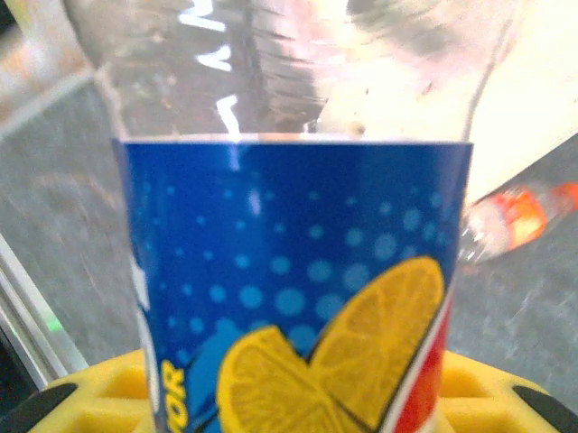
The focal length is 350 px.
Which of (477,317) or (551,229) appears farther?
(551,229)

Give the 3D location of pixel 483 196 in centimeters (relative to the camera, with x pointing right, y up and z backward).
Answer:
(18.7, 1.7, -34.3)

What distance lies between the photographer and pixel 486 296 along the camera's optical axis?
0.366m

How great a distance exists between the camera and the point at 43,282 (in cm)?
39.9

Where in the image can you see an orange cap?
(570,193)

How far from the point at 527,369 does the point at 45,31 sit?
0.733 m

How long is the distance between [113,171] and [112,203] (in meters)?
0.044

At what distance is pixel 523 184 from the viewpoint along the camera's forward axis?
0.406 meters

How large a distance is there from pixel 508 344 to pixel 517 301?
4.5cm

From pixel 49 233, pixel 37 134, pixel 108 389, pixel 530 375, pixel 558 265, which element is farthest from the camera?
pixel 37 134

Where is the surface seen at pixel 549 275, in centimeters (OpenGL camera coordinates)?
(27.2, -6.6, -37.0)

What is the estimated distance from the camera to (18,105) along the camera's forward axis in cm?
52.2

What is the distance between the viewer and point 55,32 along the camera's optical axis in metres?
0.510

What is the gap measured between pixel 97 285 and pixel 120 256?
0.128 feet

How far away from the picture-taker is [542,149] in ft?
0.838

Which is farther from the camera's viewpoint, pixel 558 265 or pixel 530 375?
pixel 558 265

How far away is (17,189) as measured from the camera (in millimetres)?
445

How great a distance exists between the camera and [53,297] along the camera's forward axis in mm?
392
